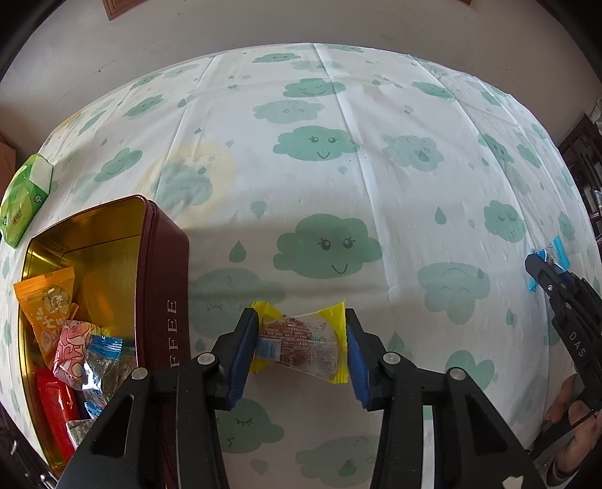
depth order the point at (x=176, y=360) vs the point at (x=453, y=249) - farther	The point at (x=453, y=249).
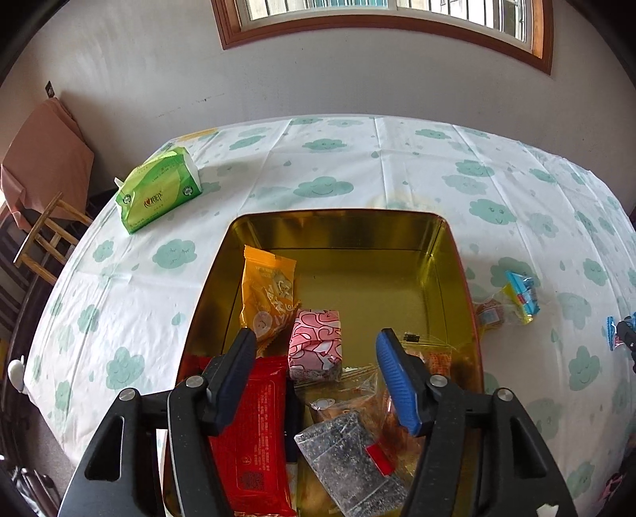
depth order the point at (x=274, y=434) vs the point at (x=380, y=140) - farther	The point at (x=380, y=140).
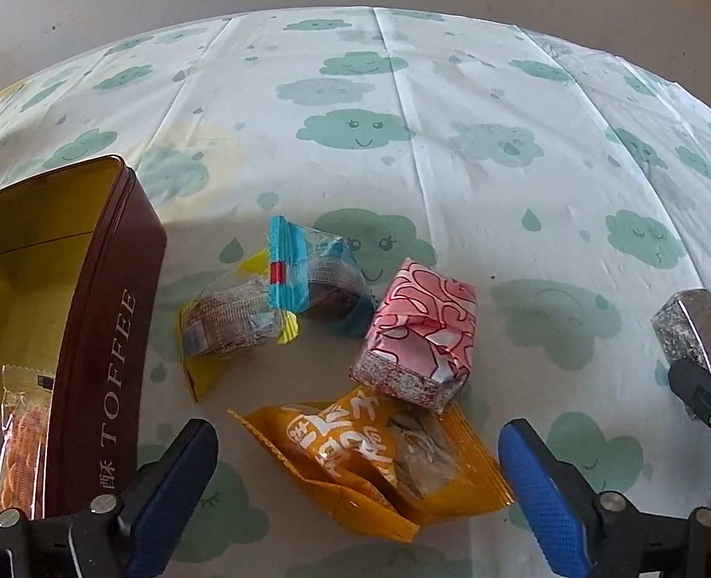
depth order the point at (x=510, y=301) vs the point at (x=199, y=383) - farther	The point at (x=510, y=301).
